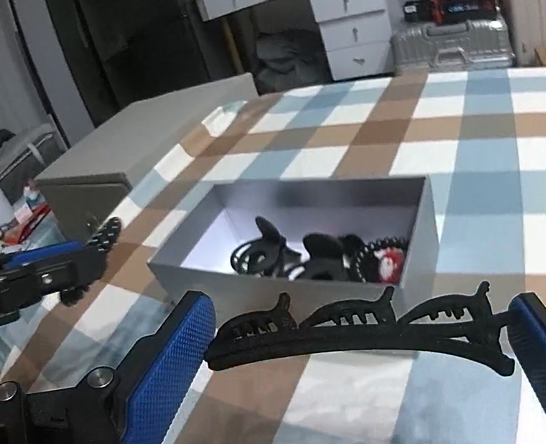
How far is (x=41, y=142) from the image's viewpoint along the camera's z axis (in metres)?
1.569

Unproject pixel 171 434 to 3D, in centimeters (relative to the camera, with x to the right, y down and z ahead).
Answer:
(-7.4, 13.8, 22.0)

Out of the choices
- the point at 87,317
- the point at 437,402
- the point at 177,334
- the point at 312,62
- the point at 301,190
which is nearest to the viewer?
the point at 177,334

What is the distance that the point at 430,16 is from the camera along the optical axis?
4.223ft

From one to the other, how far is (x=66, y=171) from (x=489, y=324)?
29.16 inches

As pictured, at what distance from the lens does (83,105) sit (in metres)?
2.689

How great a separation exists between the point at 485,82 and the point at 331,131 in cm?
23.6

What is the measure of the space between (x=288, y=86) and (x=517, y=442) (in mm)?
1994

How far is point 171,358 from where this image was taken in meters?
0.092

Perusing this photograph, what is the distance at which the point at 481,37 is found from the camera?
114.1 cm

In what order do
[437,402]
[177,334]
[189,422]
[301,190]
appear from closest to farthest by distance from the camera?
1. [177,334]
2. [437,402]
3. [189,422]
4. [301,190]

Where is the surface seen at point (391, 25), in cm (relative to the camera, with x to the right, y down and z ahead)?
(50.1, -88.6, 150.2)

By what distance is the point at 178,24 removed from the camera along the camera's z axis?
1865 millimetres

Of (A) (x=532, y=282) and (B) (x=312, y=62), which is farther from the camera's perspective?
(B) (x=312, y=62)

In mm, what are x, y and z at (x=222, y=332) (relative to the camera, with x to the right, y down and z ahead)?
(-17, 35, 119)

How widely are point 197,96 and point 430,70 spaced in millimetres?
1025

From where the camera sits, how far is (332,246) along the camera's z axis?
0.246 m

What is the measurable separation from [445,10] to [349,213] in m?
1.304

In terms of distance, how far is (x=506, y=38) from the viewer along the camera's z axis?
1.108 metres

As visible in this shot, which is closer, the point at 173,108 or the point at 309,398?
the point at 309,398

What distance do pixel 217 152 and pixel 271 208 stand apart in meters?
0.284

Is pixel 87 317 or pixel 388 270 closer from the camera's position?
pixel 388 270

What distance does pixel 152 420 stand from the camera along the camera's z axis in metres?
0.079
